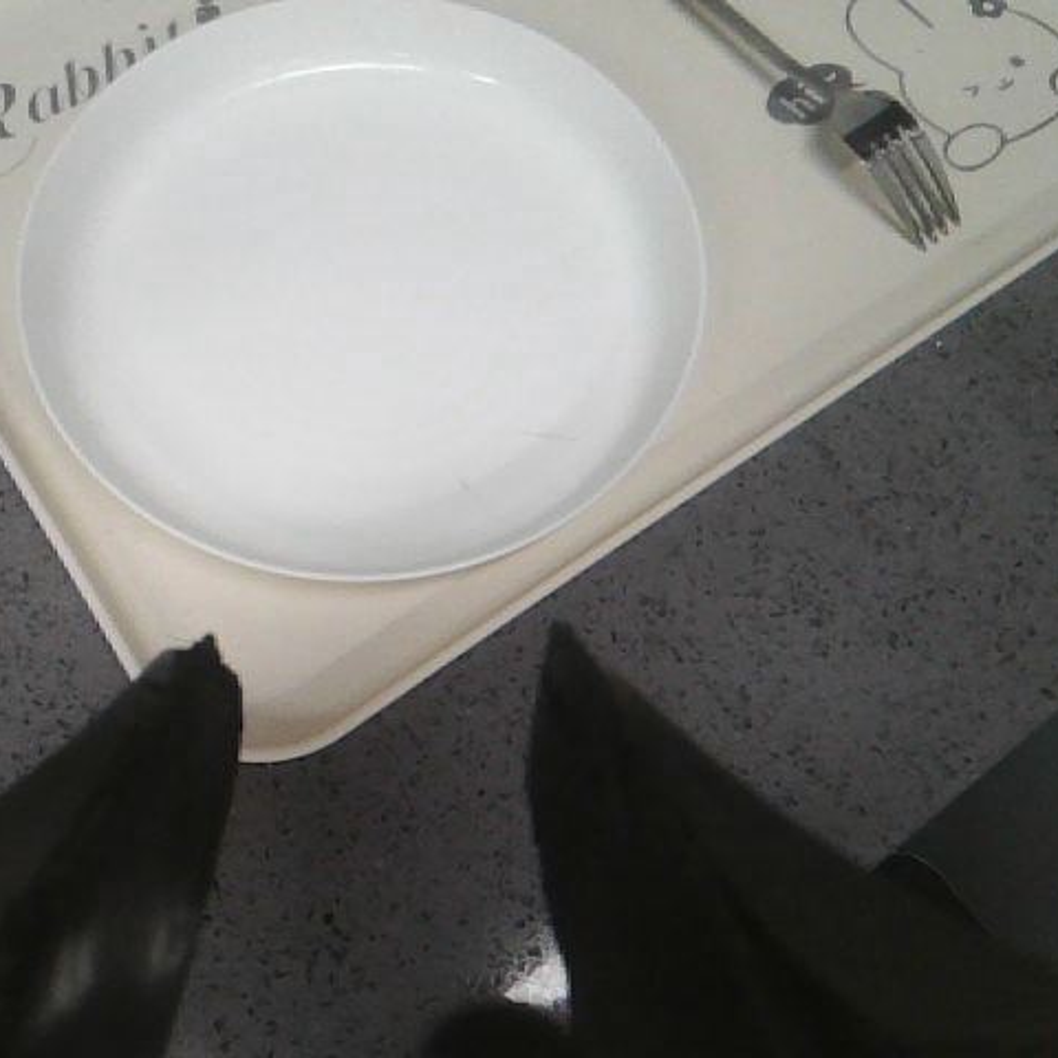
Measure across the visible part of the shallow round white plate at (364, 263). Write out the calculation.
Physical span ~ 18.4 cm
Opposite edges: (20, 289), (702, 289)
Span in pixels = 702 - 20 = 682 px
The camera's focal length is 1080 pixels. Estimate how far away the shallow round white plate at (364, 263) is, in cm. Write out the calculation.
Depth = focal length * physical span / span in pixels = 1080 * 18.4 / 682 = 29.1 cm
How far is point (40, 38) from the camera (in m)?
0.346
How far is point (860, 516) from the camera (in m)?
0.285
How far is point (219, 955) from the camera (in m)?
0.244
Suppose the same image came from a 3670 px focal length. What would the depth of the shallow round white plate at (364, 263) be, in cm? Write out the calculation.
Depth = focal length * physical span / span in pixels = 3670 * 18.4 / 682 = 99.0 cm
